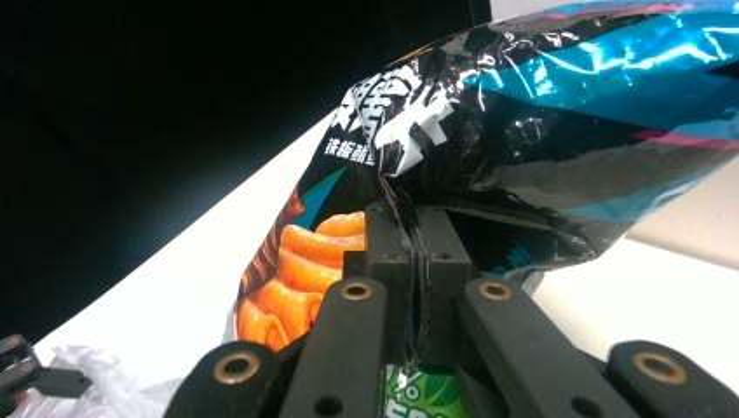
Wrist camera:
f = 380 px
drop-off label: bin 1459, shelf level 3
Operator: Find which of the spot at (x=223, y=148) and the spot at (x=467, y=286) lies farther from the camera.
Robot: spot at (x=223, y=148)
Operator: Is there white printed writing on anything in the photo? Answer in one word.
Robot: Yes
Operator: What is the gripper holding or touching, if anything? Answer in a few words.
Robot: a shiny snack bag
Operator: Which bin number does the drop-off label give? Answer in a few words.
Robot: bin 1459
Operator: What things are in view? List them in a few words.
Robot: gripper, snack bag, clear plastic, white surface, another dark gripper-like part
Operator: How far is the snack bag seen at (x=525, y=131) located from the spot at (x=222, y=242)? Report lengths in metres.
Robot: 0.396
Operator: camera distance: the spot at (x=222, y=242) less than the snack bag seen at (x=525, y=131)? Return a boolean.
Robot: false
